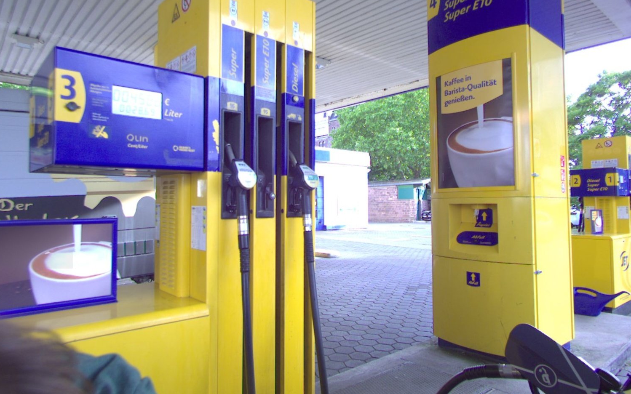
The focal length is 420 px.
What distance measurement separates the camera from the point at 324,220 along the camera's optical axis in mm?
23668

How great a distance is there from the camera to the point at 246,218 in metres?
19.9

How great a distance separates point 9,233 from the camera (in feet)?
14.0

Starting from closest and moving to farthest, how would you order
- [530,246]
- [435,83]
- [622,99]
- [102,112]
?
[102,112], [435,83], [530,246], [622,99]

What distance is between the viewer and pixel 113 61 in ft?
4.53

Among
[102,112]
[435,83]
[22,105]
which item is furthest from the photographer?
[22,105]

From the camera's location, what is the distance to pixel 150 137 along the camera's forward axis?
4.75 ft

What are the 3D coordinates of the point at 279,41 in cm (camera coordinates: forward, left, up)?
(160, 14, 58)

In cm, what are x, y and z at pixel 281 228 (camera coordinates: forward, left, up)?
(1055, 86, -76)

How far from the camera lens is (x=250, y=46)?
4.85ft

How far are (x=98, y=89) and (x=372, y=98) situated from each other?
40.3 ft

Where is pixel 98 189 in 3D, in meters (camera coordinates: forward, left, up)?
(4.77, 2.57, 0.08)

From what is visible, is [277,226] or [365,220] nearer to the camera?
[277,226]

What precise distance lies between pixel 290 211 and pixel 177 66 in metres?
9.95

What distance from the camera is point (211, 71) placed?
1405 millimetres

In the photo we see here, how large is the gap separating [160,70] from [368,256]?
422 inches

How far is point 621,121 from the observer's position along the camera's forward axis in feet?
75.2

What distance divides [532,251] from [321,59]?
1497 centimetres

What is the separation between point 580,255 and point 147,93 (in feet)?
19.1

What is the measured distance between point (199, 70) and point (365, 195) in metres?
24.7

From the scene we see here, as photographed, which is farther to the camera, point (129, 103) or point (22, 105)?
point (22, 105)

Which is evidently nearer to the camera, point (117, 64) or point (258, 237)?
point (117, 64)

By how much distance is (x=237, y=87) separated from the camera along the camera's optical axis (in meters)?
1.77
